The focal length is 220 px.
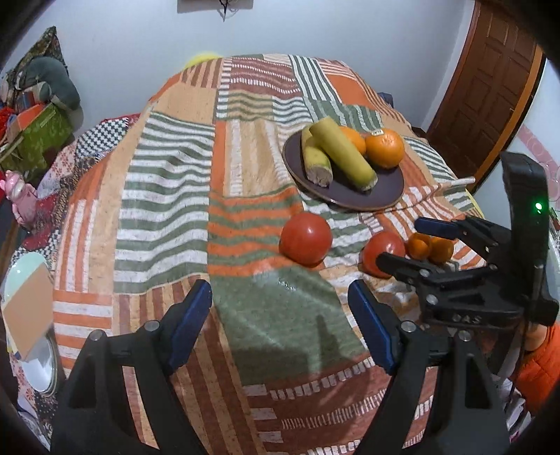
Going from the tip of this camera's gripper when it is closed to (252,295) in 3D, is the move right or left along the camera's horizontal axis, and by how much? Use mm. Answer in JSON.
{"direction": "left", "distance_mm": 23}

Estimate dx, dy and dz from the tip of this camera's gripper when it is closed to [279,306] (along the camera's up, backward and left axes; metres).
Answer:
(-0.032, -0.040, 0.001)

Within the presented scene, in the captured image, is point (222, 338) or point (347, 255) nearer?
point (222, 338)

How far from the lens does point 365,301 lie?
9.3cm

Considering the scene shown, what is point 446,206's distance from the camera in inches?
11.54

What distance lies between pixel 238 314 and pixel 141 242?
143 millimetres

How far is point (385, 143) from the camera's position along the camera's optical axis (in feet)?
0.924

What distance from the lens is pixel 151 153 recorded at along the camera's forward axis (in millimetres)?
247

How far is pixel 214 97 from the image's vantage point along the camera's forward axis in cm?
37.3

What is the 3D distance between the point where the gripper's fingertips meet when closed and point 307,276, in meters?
0.063

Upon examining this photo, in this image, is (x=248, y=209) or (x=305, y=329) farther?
(x=248, y=209)

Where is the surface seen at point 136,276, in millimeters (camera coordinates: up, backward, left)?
(-53, -185, 151)

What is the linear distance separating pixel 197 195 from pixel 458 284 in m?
0.260

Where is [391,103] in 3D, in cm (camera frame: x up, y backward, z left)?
(88.4, -122.7, -79.8)

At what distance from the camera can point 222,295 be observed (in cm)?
16.0

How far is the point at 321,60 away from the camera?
0.577 metres

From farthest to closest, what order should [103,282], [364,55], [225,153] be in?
[364,55] → [225,153] → [103,282]

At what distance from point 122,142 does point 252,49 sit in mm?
1160

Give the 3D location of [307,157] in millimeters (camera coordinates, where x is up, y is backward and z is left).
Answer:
(91, -275, -35)

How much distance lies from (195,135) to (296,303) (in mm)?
297

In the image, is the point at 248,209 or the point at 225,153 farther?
the point at 225,153

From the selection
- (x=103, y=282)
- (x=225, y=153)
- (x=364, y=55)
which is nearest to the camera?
(x=103, y=282)

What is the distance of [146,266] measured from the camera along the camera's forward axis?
193 millimetres

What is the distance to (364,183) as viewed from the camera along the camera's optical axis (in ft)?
0.876

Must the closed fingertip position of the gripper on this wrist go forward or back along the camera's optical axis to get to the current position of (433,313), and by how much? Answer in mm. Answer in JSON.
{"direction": "back", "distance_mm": 30}

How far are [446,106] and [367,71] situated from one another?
3.303ft

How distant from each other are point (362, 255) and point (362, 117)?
0.400m
